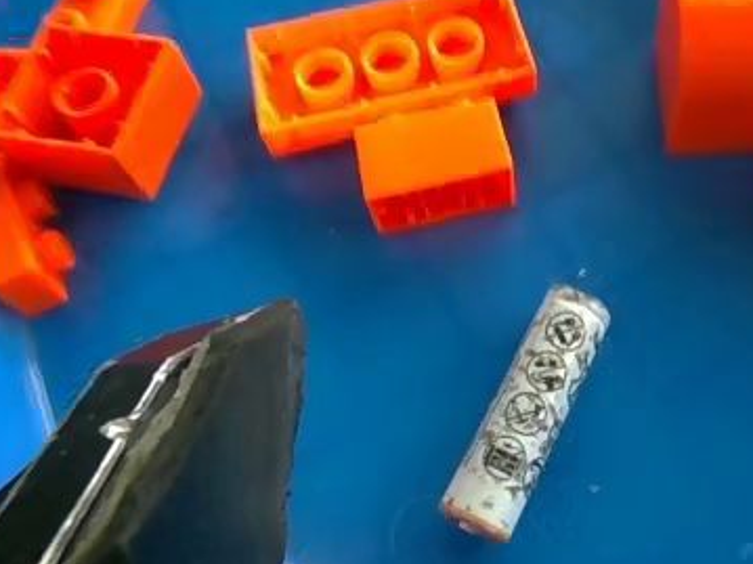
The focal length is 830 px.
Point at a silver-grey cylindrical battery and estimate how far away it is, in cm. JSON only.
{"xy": [500, 470], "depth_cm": 14.4}
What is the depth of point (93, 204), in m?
0.183
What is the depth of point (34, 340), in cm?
16.9
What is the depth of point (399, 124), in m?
0.173
